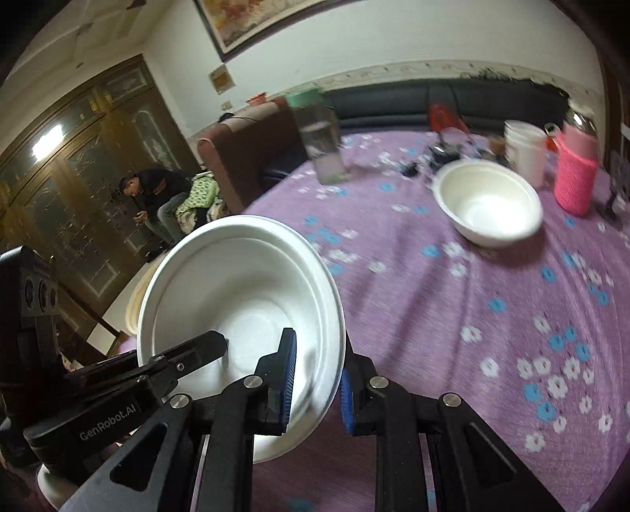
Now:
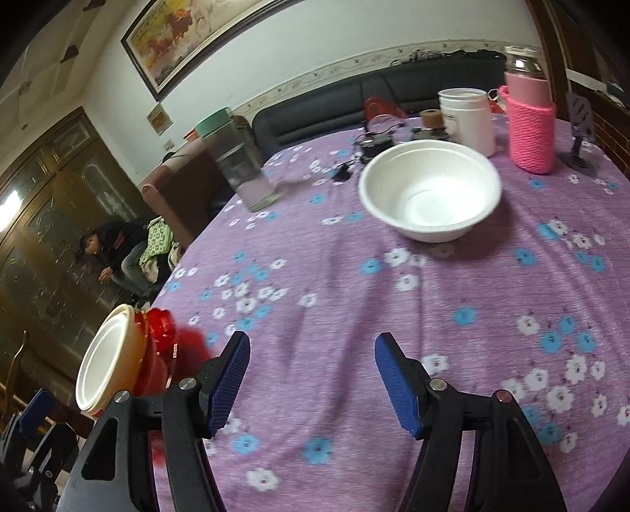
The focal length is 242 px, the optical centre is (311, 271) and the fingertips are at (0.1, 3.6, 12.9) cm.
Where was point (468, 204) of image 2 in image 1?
[514, 222]
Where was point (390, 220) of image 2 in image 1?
[458, 219]
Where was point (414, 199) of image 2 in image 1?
[471, 208]
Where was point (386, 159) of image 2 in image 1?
[458, 171]
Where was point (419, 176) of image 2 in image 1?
[480, 190]
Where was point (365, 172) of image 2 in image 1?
[441, 178]
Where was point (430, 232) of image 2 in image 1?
[482, 235]
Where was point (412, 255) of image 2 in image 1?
[464, 250]
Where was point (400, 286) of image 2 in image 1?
[452, 271]
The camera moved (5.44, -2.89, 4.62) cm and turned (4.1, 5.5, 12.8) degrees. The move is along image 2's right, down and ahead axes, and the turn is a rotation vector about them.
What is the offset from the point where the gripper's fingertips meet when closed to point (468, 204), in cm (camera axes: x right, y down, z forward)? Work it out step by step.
Same point in image 1: (514, 222)
Lens distortion: too large to triangulate
Estimated depth ≈ 21.3 cm
Right of the camera ≈ 16.9 cm
Down from the camera ≈ -7.3 cm
From the fingertips = (right, down, depth) - fingertips = (16.9, -7.3, 21.3) - (0.1, 3.6, 12.9) = (16.8, -10.9, 8.4) cm
Would closing now pinch that exact spot? no
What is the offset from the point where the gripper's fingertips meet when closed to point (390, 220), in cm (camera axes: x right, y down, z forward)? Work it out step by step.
Same point in image 1: (458, 219)
Lens distortion: too large to triangulate
Estimated depth ≈ 20.2 cm
Right of the camera ≈ 7.0 cm
Down from the camera ≈ -4.5 cm
From the fingertips = (right, down, depth) - fingertips = (7.0, -4.5, 20.2) - (0.1, 3.6, 12.9) = (6.9, -8.1, 7.3) cm
Would closing now pinch that exact spot? no
